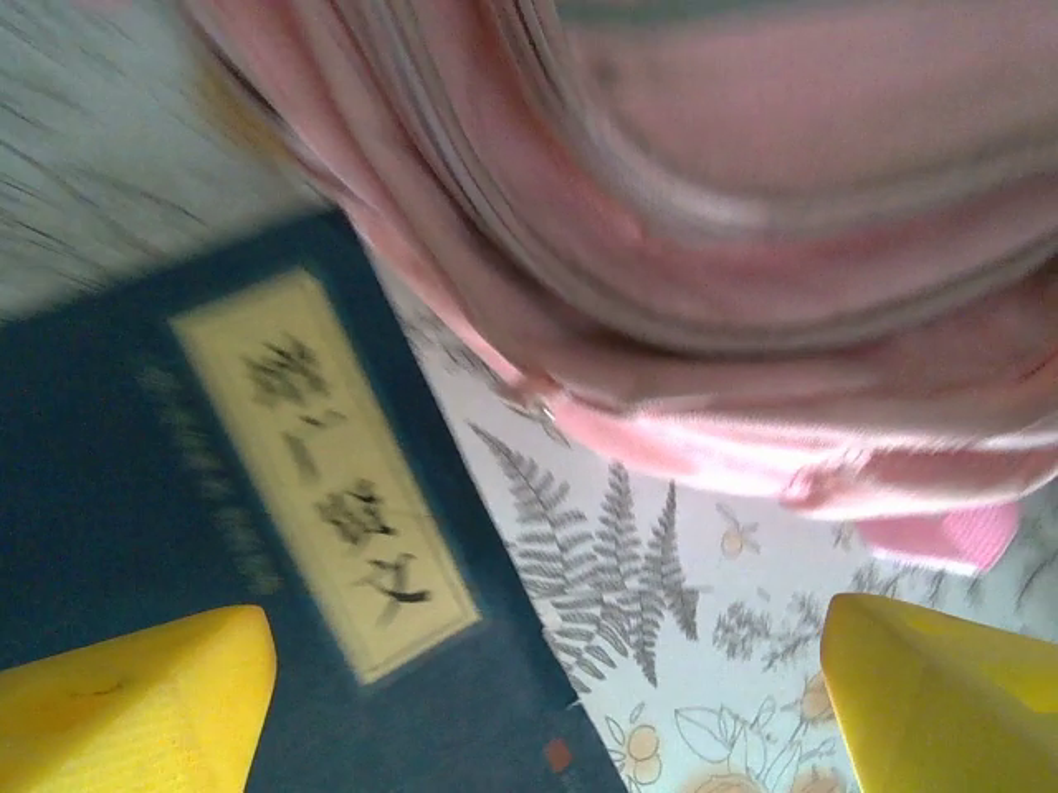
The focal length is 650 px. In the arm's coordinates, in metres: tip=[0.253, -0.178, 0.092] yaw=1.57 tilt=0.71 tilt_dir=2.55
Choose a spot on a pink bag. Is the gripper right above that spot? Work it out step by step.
Pink bag: pixel (748, 243)
Where the gripper would land: (424, 572)
Gap right in the picture ≈ 0.064 m
Gap up in the picture ≈ 0.075 m
Picture right, in the arm's axes = (cos(yaw), sin(yaw)) = (cos(1.57), sin(1.57)) = (0.001, 1.000)
Picture up, in the arm's axes = (-sin(yaw), cos(yaw)) = (-1.000, 0.001)
Move = gap right × picture right + gap up × picture up = 0.064 × (0.001, 1.000) + 0.075 × (-1.000, 0.001) = (-0.075, 0.064) m
Goal = tip + move = (0.253, -0.178) + (-0.075, 0.064) = (0.178, -0.114) m
Distance to move = √((-0.075)² + 0.064²) = 0.099 m
Lined up (within 0.02 m)? 0.099 ≥ 0.02, so no
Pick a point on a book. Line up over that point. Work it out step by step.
Book: pixel (225, 436)
Where the gripper would land: (424, 572)
Gap right in the picture ≈ -0.044 m
Gap up in the picture ≈ 0.033 m
Picture right, in the arm's axes = (cos(yaw), sin(yaw)) = (cos(1.57), sin(1.57)) = (0.001, 1.000)
Picture up, in the arm's axes = (-sin(yaw), cos(yaw)) = (-1.000, 0.001)
Move = gap right × picture right + gap up × picture up = -0.044 × (0.001, 1.000) + 0.033 × (-1.000, 0.001) = (-0.033, -0.044) m
Goal = tip + move = (0.253, -0.178) + (-0.033, -0.044) = (0.220, -0.222) m
Distance to move = √((-0.033)² + (-0.044)²) = 0.055 m
Lined up before the move (within 0.02 m)? 0.055 ≥ 0.02, so no
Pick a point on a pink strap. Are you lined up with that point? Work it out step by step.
Pink strap: pixel (964, 541)
Where the gripper would land: (424, 572)
Gap right in the picture ≈ 0.199 m
Gap up in the picture ≈ -0.004 m
Picture right, in the arm's axes = (cos(yaw), sin(yaw)) = (cos(1.57), sin(1.57)) = (0.001, 1.000)
Picture up, in the arm's axes = (-sin(yaw), cos(yaw)) = (-1.000, 0.001)
Move = gap right × picture right + gap up × picture up = 0.199 × (0.001, 1.000) + (-0.004) × (-1.000, 0.001) = (0.004, 0.199) m
Goal = tip + move = (0.253, -0.178) + (0.004, 0.199) = (0.257, 0.021) m
Distance to move = √(0.004² + 0.199²) = 0.199 m
Lined up (within 0.02 m)? 0.199 ≥ 0.02, so no
